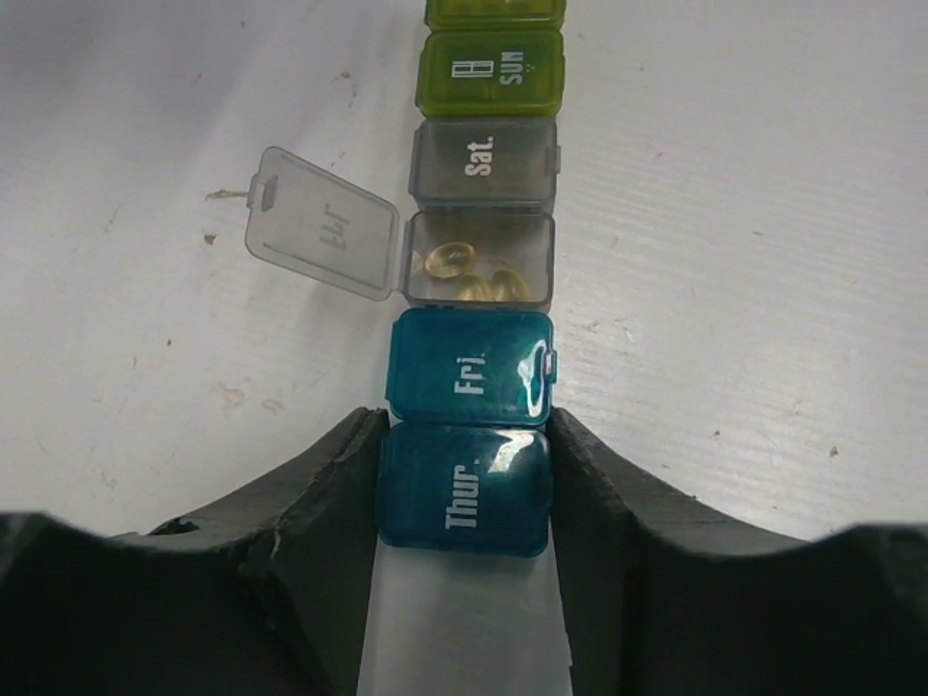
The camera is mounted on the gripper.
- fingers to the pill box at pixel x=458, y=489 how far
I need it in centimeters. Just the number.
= 2.5
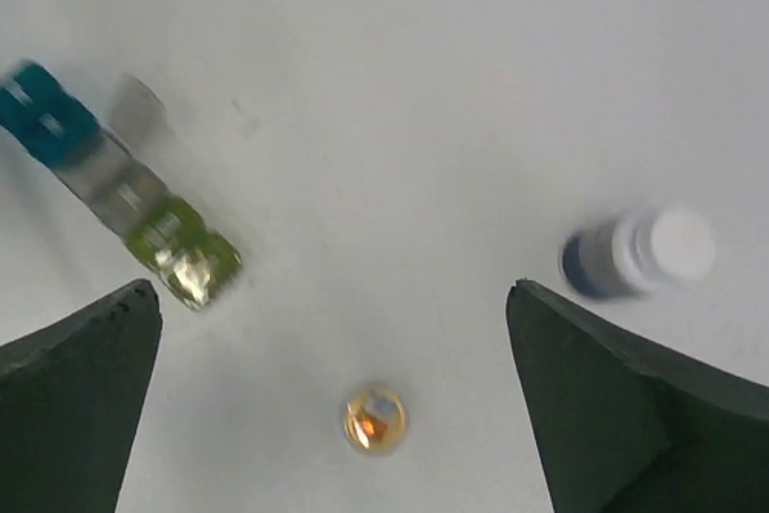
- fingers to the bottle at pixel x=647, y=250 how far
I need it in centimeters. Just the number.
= 23.0
